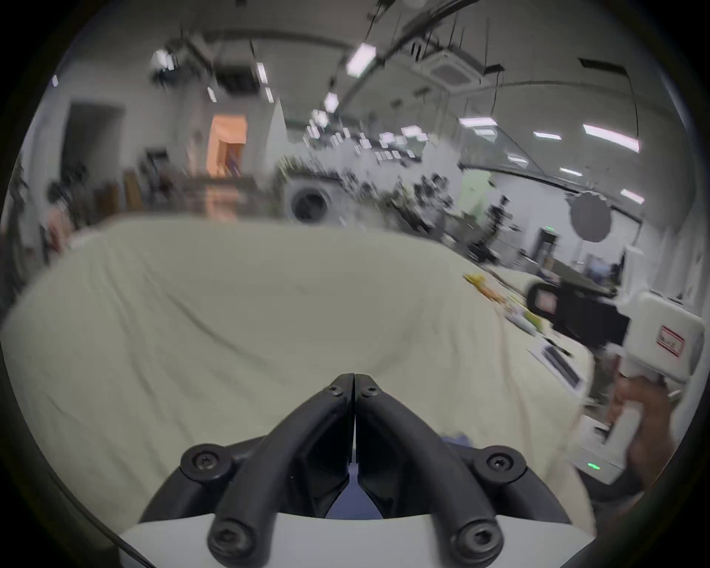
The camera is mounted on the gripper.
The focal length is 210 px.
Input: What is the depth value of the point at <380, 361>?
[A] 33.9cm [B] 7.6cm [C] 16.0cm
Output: A
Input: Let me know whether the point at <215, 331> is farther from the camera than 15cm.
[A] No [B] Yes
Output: B
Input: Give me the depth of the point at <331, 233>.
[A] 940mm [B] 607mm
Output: A
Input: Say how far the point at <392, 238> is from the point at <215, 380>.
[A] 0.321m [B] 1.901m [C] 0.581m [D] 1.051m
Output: D
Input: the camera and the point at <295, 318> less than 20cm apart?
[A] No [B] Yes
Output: A
